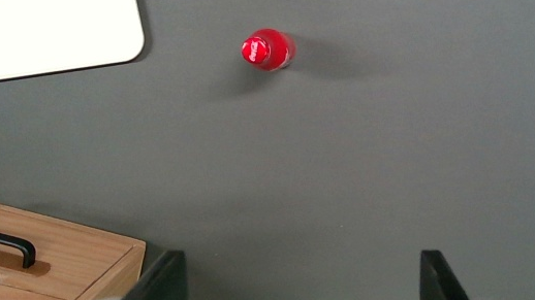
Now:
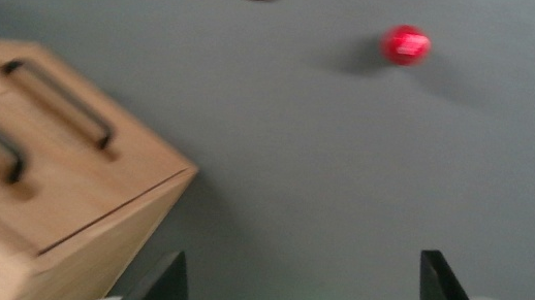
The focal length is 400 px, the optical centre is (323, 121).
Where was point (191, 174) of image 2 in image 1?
[139, 251]
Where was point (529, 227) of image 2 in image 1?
[477, 165]
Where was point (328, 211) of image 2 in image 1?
[284, 230]
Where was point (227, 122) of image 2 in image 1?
[152, 187]
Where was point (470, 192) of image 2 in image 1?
[406, 155]
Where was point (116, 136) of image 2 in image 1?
[44, 247]
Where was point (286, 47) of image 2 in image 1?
[174, 95]
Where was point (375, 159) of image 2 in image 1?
[304, 163]
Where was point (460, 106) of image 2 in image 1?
[359, 80]
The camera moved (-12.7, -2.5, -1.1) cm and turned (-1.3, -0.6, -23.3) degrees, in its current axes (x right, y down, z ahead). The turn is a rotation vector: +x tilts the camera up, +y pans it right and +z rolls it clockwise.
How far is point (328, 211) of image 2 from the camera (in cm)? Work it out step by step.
In image 1: (284, 230)
Lens distortion: small
Corrected for the turn = (284, 230) rotated by (1.3, 0.6, 23.3) degrees = (250, 197)
Parallax in x = 250 − 328 = -78 px
Pixels from centre = 250 − 323 = -73 px
Depth = (focal length × move right − pixels from centre × move ahead) / parallax = (400 × (-12.7) − (-73) × (-1.1)) / (-78) = (-5080 − 80.3) / (-78) = -5160.3 / (-78) = 66.2 cm
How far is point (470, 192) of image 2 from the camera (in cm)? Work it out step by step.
In image 1: (406, 155)
Lens distortion: small
Corrected for the turn = (406, 155) rotated by (1.3, 0.6, 23.3) degrees = (392, 177)
Parallax in x = 392 − 470 = -78 px
Pixels from centre = 392 − 323 = 69 px
Depth = (focal length × move right − pixels from centre × move ahead) / parallax = (400 × (-12.7) − 69 × (-1.1)) / (-78) = (-5080 − (-75.9)) / (-78) = -5004.1 / (-78) = 64.2 cm
